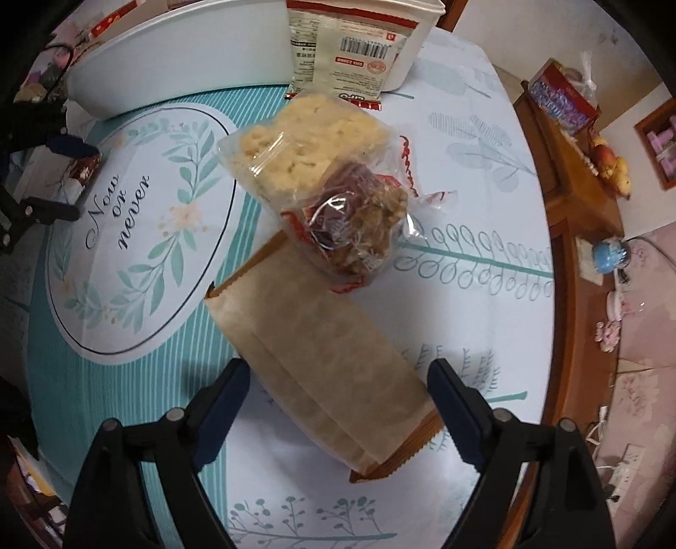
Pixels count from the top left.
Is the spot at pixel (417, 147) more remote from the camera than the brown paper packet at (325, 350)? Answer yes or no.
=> yes
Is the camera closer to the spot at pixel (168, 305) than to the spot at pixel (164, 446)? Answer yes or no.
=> no
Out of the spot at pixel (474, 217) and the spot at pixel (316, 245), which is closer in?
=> the spot at pixel (316, 245)
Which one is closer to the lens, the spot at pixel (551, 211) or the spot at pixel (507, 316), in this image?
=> the spot at pixel (507, 316)
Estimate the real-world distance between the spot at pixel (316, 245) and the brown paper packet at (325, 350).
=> 0.044 m
